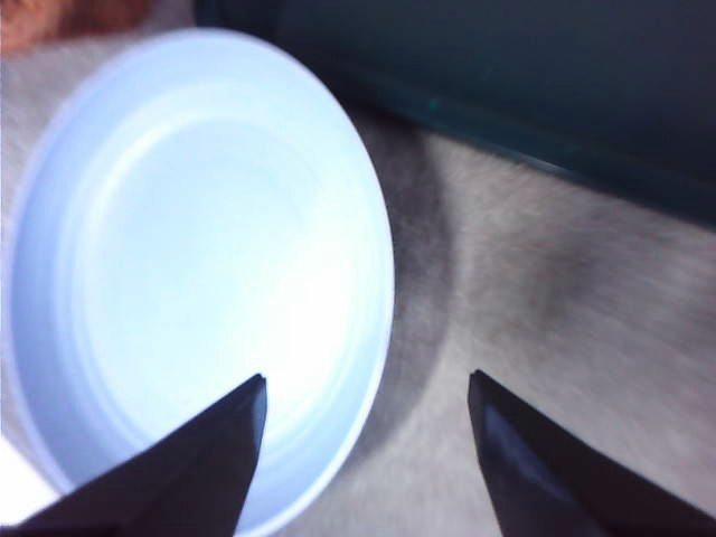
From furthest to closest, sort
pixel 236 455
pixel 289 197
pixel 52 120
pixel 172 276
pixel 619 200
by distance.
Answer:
pixel 52 120, pixel 172 276, pixel 289 197, pixel 619 200, pixel 236 455

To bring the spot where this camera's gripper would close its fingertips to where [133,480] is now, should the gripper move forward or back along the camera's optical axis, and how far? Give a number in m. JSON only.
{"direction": "back", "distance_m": 0.049}

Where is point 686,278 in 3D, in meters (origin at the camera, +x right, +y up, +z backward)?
(0.092, -0.003, -0.146)

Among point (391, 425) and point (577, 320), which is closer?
point (577, 320)

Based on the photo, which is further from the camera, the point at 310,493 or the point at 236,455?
the point at 310,493

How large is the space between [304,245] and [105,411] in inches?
4.69

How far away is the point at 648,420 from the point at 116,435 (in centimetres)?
20.4

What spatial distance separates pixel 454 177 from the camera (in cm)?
17.7

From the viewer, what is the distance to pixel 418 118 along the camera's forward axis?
0.178 meters

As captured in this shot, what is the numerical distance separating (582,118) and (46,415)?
0.239 metres

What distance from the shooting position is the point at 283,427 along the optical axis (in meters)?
0.195

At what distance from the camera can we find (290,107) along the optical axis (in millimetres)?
194

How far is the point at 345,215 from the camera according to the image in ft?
0.620

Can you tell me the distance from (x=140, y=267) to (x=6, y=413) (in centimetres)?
12.8

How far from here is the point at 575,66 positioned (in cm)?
15.9

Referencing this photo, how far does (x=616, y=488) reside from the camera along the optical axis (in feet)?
0.236

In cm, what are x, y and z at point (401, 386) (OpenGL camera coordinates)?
(1.2, -4.3, -18.0)

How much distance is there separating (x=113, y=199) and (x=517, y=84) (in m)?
0.186

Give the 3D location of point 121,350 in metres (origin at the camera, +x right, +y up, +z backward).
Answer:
(-0.113, -0.039, -0.233)

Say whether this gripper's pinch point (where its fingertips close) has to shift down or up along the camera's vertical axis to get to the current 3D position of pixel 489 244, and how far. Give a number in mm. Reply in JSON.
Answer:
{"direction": "up", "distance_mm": 37}

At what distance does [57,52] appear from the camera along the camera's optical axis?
0.271m

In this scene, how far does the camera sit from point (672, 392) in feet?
0.479

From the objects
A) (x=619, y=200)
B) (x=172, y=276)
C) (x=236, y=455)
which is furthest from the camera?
(x=172, y=276)

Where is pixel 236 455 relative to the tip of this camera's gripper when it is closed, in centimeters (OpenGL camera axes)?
(-2.7, -0.7, 2.4)

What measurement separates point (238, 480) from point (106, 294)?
0.560ft

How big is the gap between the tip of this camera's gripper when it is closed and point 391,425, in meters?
0.064

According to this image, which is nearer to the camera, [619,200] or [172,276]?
[619,200]
